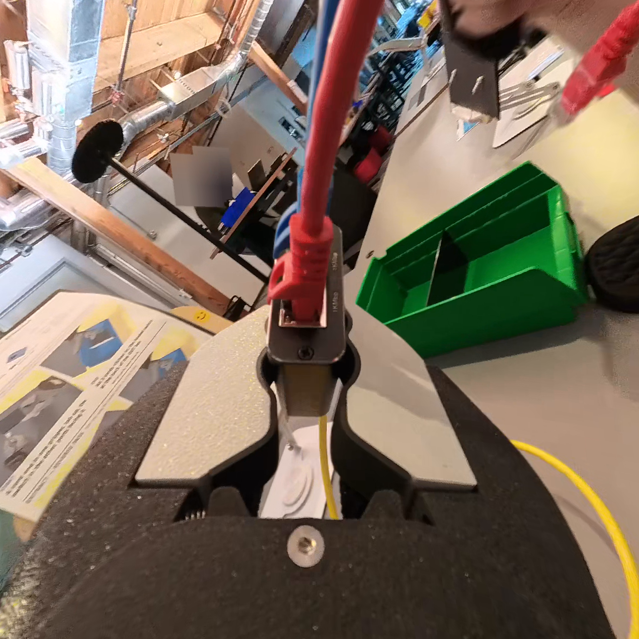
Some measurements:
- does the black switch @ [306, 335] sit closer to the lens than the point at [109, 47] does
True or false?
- true
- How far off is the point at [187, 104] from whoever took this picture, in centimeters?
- 452.8 cm
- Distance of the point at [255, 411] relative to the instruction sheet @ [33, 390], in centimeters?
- 46.8 cm
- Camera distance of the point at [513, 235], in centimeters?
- 48.8 cm
